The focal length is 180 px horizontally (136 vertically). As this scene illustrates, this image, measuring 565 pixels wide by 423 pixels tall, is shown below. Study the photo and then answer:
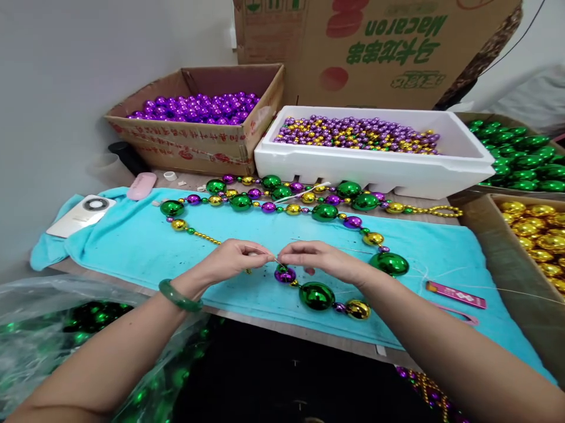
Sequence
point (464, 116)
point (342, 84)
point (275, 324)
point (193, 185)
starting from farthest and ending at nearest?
point (464, 116) > point (342, 84) > point (193, 185) > point (275, 324)

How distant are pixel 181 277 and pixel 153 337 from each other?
0.281ft

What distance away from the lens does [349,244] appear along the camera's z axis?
0.445 m

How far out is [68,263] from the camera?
339 mm

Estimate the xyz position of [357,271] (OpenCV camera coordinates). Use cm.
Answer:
(9.2, 10.1, 25.9)

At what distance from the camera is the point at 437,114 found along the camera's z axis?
2.050 feet

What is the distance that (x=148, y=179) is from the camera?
1.681 feet

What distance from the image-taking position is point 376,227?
0.486m

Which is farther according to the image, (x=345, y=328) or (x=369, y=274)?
(x=345, y=328)

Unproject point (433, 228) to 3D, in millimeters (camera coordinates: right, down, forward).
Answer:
(338, 51, 499)

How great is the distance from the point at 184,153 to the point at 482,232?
2.463ft

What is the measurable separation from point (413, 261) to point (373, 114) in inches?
22.74

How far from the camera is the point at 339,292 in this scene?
36.5 cm

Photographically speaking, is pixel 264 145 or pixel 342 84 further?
pixel 342 84

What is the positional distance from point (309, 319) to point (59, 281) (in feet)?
1.545

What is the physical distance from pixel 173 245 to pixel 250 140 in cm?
38.6

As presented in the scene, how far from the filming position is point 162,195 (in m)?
0.482

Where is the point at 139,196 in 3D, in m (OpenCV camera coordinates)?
(-0.407, -0.059, 0.458)

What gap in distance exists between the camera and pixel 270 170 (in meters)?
0.535

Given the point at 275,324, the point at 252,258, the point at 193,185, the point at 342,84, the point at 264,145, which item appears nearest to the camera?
the point at 252,258

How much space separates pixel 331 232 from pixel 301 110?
53.5 centimetres

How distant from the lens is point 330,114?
0.633m

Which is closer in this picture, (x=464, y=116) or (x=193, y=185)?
(x=193, y=185)
